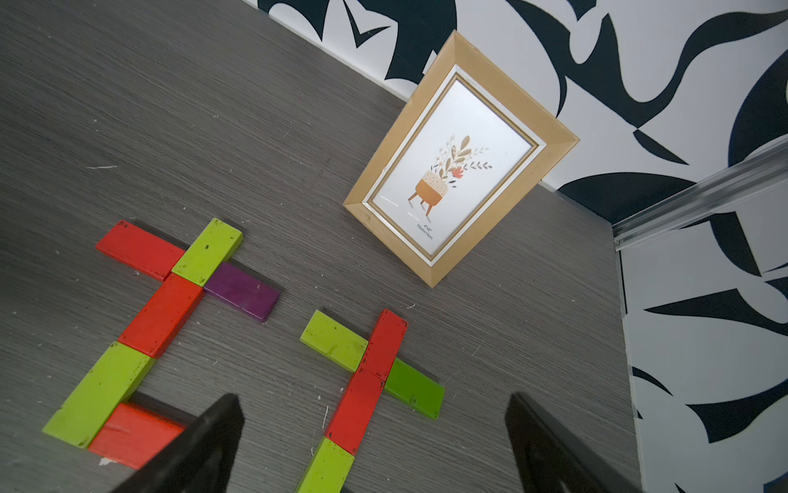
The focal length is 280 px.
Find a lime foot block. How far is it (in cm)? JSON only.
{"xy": [113, 378], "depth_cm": 20.2}
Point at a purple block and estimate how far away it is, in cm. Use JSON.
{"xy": [231, 284], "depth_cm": 25.2}
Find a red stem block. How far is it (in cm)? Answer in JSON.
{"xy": [135, 434], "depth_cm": 19.4}
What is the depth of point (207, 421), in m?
0.08
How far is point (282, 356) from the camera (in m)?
0.25
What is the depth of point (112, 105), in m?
0.31
